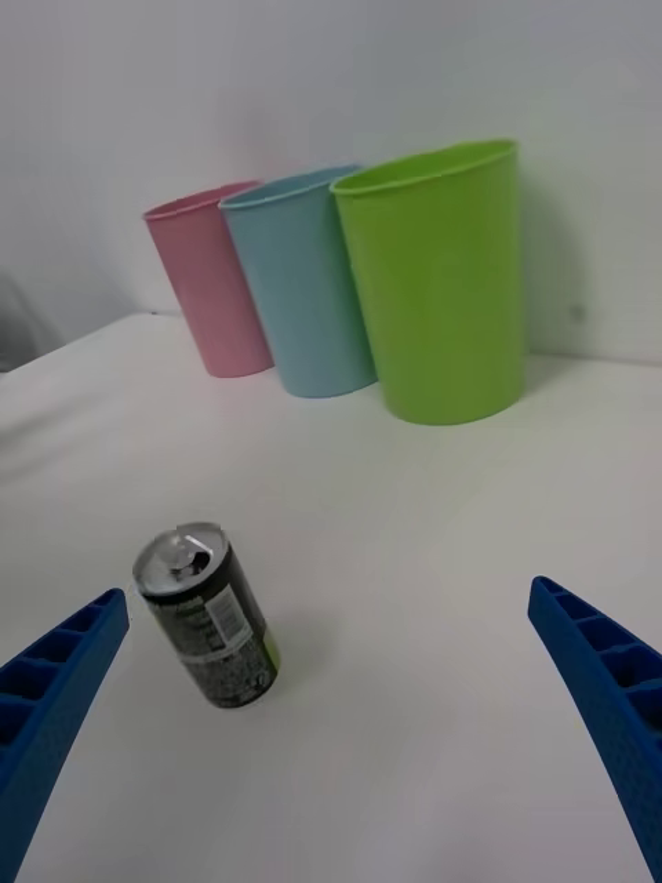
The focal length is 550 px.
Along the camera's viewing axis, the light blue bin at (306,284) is 56.0 centimetres out.
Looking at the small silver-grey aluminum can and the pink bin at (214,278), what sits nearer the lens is the small silver-grey aluminum can.
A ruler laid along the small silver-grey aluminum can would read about 11.2 centimetres.
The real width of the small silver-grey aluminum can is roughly 5.0 centimetres.
